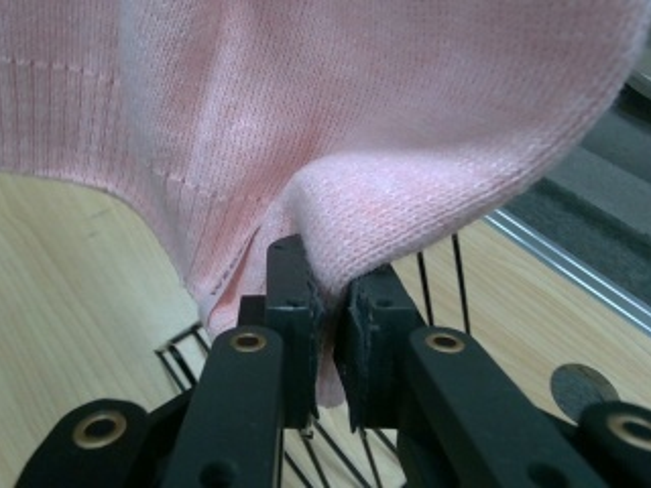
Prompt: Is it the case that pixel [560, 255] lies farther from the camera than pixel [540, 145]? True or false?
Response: true

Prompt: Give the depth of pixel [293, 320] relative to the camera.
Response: about 77 millimeters

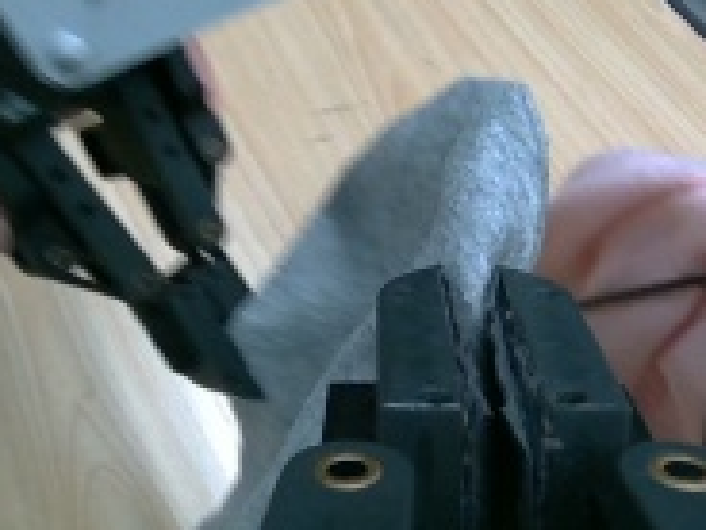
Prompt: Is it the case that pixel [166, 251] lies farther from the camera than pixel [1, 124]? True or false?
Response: true

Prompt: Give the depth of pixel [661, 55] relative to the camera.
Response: about 564 millimeters

